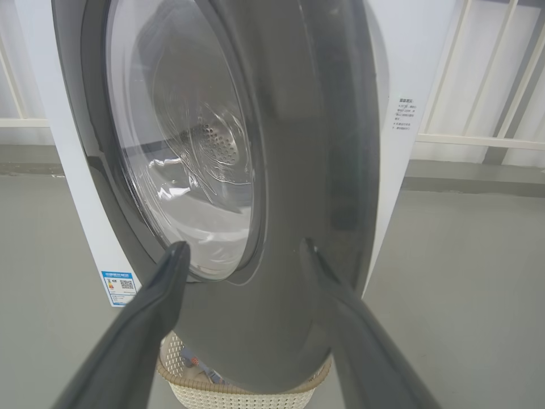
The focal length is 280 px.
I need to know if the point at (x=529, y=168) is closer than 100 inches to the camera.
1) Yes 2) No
1) Yes

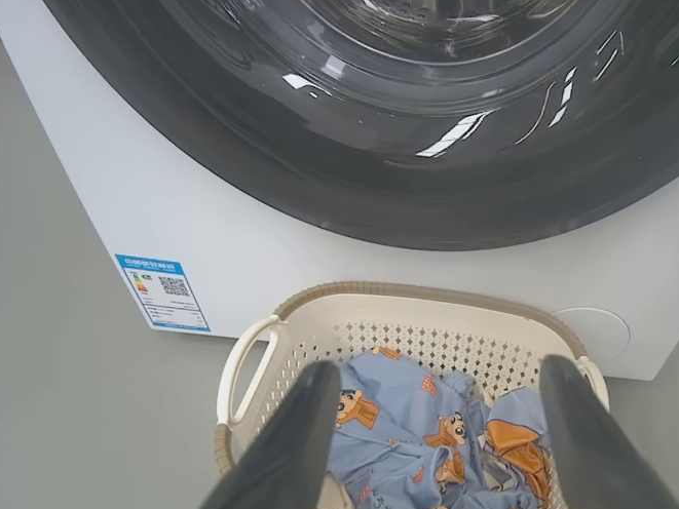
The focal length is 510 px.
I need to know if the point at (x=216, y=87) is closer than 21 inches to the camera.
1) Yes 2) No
1) Yes

